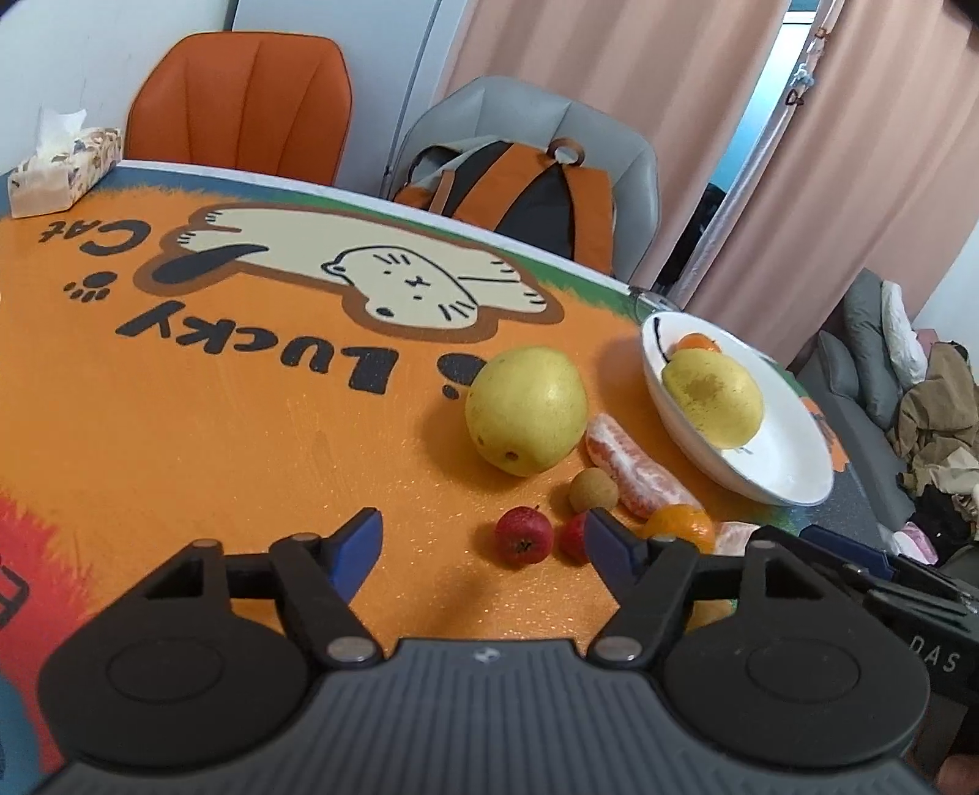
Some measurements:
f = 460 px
By true physical size, the smaller of the small red fruit at (525, 534) and the round yellow pear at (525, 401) is the small red fruit.
In this photo, the way the white plate at (787, 465) must go, left or right, to reach the orange backpack at (511, 189) is left.
In the image, the round yellow pear is, relative to the white plate at (787, 465), on the left.
direction to move the white plate at (787, 465) to reach the small red fruit at (525, 534), left or right: left
Pushing the white plate at (787, 465) to the orange backpack at (511, 189) moves it, in depth from the camera, farther
The round yellow pear is the target; the vertical direction the orange backpack at (511, 189) needs to travel in the image is down.
The vertical direction in the picture that takes the small red fruit at (525, 534) to the orange backpack at (511, 189) is up.
Pushing the white plate at (787, 465) to the small red fruit at (525, 534) moves it, in depth from the camera, closer
